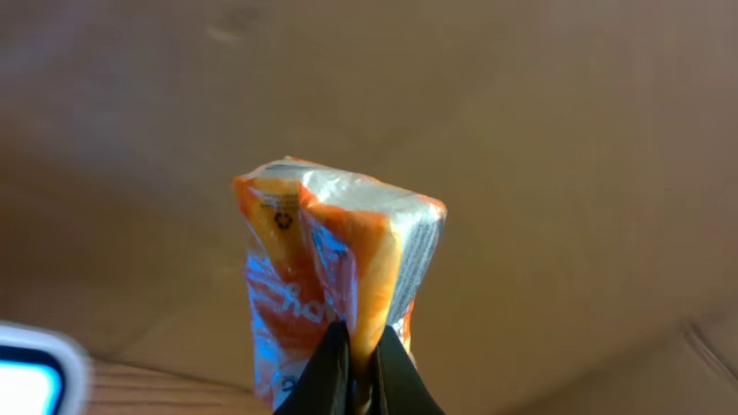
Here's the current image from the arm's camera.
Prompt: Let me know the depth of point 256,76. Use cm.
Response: 16.4 cm

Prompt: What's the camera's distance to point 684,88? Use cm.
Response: 25.4 cm

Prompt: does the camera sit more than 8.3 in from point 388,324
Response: no

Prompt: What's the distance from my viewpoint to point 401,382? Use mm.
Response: 63 mm

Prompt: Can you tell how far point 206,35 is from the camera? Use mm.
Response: 148 mm

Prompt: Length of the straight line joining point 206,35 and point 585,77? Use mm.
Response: 207 mm

